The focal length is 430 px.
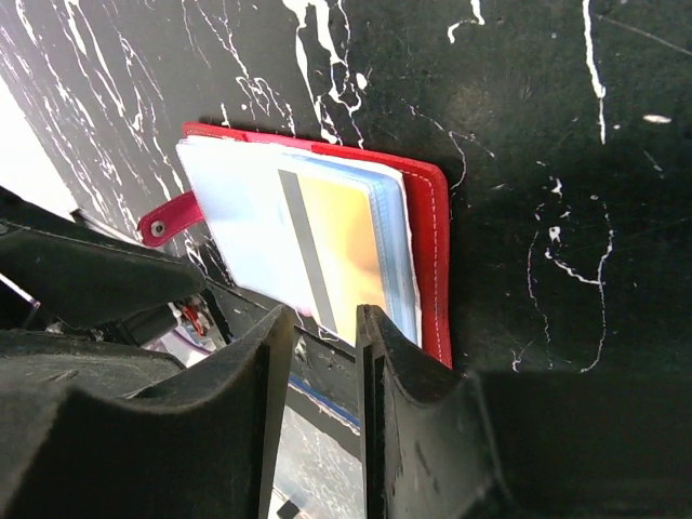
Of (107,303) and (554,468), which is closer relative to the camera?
(554,468)

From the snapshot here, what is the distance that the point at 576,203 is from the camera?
4.13 inches

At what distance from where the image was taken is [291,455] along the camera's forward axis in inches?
20.05

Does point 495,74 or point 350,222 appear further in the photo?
point 350,222

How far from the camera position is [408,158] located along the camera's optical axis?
135 millimetres

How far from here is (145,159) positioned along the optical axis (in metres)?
0.305

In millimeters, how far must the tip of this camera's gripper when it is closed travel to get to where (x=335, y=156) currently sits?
55

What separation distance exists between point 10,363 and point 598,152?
0.582 feet

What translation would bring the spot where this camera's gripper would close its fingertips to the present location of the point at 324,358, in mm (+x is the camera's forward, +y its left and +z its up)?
(126, 6, -44)

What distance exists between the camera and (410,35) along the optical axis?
0.368 ft

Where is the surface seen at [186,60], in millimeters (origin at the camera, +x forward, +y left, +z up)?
(196, 74, 95)

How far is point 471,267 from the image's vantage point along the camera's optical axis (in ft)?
0.462

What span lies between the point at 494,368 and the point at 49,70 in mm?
418

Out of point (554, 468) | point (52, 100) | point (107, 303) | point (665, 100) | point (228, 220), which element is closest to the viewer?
point (554, 468)

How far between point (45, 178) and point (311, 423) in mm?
533

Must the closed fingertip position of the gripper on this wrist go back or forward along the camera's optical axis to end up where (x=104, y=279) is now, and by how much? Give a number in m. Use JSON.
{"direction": "forward", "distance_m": 0.034}

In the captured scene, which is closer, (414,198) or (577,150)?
(577,150)

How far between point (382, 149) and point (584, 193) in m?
0.063

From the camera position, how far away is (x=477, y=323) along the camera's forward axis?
0.154 m

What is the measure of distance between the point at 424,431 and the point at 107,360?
0.131 meters

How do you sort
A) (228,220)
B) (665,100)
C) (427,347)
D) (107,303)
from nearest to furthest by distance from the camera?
(665,100) → (427,347) → (107,303) → (228,220)

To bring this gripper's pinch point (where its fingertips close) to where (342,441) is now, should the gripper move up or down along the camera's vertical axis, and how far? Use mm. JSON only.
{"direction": "down", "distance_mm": 121}

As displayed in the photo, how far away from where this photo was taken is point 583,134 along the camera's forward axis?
9.6cm

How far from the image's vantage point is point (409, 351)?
9.7cm

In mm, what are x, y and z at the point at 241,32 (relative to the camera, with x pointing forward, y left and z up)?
(159, 40, 87)

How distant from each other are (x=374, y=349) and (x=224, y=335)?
327 mm

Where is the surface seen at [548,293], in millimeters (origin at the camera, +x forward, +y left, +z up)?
(125, -60, -9)
